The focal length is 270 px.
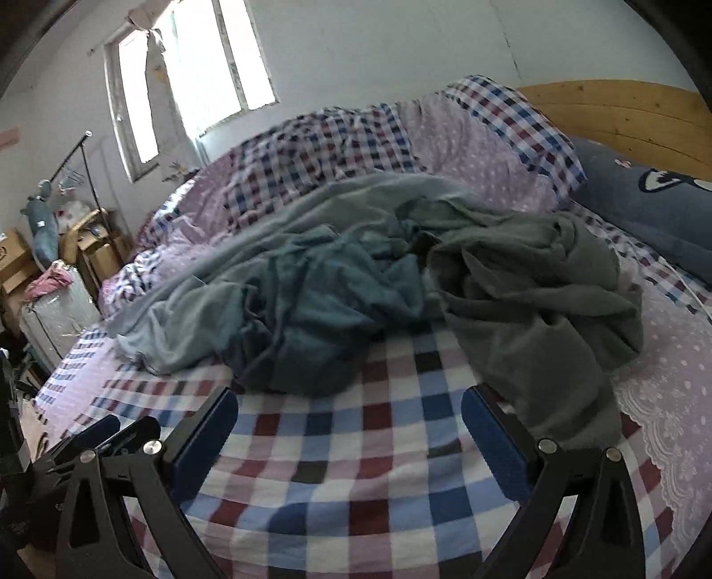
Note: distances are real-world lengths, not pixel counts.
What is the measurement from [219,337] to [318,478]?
0.196 m

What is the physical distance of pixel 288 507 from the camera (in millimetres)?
141

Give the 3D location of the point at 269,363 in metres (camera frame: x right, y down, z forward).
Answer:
(-0.073, 0.048, 0.234)

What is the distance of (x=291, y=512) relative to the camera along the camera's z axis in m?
0.137

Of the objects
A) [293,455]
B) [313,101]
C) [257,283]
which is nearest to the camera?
[293,455]

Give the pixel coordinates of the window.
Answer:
(187, 75)

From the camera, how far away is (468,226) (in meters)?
0.383

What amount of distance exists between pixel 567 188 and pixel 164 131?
1.486 metres

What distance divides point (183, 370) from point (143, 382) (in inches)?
3.50

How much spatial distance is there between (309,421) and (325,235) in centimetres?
29.3

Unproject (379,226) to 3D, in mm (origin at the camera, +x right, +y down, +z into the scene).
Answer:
(52, -153, 486)

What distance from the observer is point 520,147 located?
424mm

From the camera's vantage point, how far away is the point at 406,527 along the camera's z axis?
0.398 ft

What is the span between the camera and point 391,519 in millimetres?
128

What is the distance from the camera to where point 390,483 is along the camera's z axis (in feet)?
0.492

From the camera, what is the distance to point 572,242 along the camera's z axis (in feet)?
0.609

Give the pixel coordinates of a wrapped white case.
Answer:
(58,311)

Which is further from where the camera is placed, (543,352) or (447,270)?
(447,270)

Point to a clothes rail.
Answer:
(86, 167)

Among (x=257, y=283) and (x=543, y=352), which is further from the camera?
(x=257, y=283)
